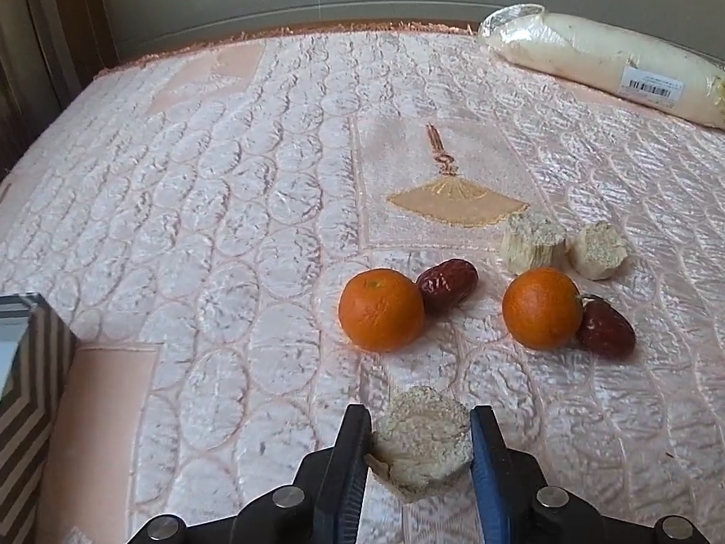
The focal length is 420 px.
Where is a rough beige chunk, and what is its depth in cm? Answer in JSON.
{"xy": [423, 433], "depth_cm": 11.0}
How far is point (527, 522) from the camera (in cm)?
7.4
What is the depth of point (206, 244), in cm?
19.3
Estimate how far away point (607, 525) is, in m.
0.070
